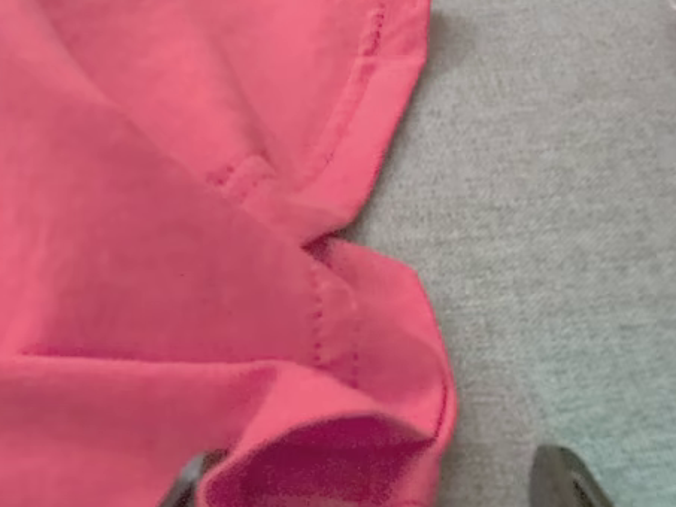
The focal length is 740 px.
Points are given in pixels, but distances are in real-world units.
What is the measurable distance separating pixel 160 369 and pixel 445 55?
11.5cm

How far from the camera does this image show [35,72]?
13.4 centimetres

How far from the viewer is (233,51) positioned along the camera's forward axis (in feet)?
0.58

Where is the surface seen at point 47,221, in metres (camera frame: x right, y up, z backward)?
(-0.045, 0.005, -0.120)

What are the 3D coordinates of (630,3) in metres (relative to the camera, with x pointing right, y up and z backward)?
(0.075, 0.063, -0.200)

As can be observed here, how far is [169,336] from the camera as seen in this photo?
4.46 inches

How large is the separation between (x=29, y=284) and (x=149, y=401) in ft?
0.11

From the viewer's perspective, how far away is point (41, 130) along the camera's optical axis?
0.13 m

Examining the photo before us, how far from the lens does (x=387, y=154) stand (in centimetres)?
15.7

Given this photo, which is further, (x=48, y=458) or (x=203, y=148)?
(x=203, y=148)

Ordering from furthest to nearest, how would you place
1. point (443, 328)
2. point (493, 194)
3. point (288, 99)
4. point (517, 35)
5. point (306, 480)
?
point (517, 35)
point (288, 99)
point (493, 194)
point (443, 328)
point (306, 480)

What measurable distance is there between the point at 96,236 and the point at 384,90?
3.02 inches

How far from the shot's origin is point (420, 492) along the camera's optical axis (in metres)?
0.09

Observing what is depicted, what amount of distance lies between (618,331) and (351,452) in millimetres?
47

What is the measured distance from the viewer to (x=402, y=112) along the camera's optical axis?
0.17m

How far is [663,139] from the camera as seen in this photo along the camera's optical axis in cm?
15.0

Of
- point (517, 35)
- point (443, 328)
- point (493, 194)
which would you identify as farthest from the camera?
point (517, 35)

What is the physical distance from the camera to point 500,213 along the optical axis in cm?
13.8

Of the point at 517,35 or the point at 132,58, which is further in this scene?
the point at 517,35

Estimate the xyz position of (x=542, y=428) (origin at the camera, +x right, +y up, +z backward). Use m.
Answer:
(0.029, -0.025, -0.101)

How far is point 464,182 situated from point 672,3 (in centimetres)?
8.2

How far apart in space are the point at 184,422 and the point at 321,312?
26 millimetres

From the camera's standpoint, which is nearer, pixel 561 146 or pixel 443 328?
pixel 443 328
